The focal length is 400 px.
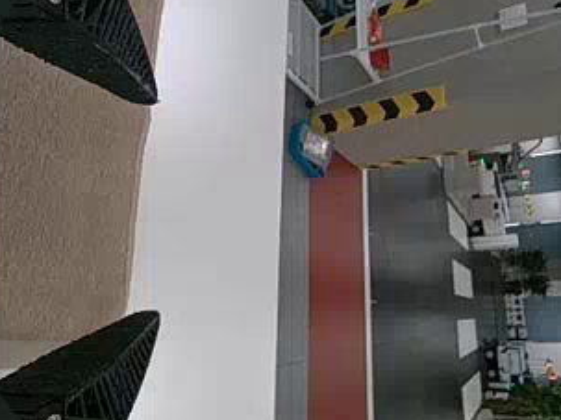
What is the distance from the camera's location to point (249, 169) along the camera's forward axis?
49.8 centimetres

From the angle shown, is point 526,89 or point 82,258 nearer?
point 82,258

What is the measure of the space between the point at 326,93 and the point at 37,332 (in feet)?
7.457

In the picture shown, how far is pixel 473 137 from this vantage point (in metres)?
2.394

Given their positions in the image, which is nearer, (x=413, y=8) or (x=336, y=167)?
(x=413, y=8)

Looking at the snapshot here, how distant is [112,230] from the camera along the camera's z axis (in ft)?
1.100

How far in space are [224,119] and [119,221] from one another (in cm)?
18.4

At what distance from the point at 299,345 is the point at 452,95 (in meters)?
1.515

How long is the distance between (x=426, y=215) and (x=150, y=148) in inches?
196.43

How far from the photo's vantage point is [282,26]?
1.988ft

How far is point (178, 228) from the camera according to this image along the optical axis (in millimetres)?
394

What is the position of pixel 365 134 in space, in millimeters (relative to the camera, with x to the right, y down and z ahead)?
(526, -466, 2423)

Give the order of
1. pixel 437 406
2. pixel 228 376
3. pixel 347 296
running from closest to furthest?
pixel 228 376
pixel 347 296
pixel 437 406

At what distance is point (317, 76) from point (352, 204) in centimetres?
95.8

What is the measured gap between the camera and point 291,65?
215.9 centimetres

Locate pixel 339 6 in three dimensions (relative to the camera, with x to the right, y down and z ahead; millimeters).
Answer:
(383, -1309, 2532)

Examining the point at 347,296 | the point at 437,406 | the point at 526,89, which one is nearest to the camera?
the point at 526,89

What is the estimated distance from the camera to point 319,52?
98.43 inches

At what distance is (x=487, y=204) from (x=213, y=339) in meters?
8.447

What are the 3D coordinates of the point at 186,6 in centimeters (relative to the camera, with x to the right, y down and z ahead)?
(-9.9, -21.7, 43.4)

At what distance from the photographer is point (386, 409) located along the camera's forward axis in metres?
3.031

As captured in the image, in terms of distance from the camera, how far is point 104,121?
1.106ft

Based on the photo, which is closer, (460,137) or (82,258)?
(82,258)
